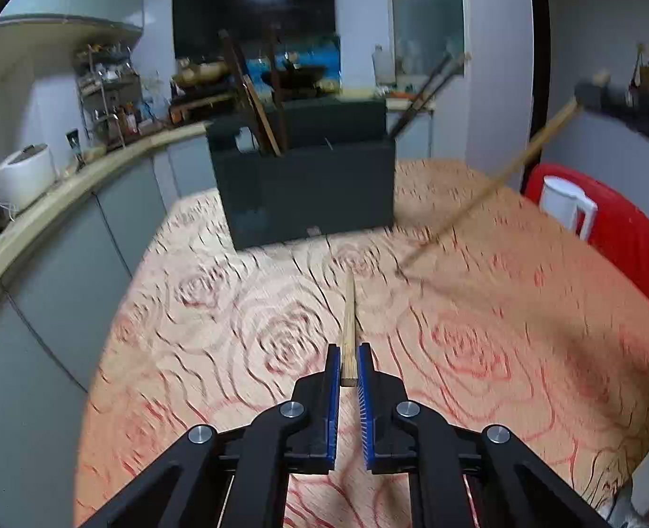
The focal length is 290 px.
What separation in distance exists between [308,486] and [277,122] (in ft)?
1.063

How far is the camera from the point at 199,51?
111.7 centimetres

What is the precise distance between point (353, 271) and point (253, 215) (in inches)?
5.36

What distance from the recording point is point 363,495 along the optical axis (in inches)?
5.09

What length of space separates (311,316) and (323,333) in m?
0.022

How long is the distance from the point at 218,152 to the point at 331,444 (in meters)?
0.305

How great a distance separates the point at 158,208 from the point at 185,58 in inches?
35.82

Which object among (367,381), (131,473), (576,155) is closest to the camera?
(367,381)

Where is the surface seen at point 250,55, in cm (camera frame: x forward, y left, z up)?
(127.0, 42.7, 115.1)

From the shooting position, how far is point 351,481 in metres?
0.138

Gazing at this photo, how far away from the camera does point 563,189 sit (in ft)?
1.871

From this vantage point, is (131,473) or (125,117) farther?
(125,117)

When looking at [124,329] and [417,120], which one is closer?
[124,329]

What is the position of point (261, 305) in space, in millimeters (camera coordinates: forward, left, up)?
(274, 61, -40)

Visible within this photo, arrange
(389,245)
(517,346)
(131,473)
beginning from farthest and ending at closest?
(389,245)
(517,346)
(131,473)

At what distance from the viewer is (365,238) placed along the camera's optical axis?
358mm

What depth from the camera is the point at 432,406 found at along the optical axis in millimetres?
173

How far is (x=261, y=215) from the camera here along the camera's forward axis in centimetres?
33.7

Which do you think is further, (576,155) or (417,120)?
(576,155)

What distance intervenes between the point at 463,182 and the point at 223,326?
490mm

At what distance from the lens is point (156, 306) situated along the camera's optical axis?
286 millimetres

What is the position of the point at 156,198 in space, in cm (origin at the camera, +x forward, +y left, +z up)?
(106.6, 71.4, 28.6)

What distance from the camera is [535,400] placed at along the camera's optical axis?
0.516 feet
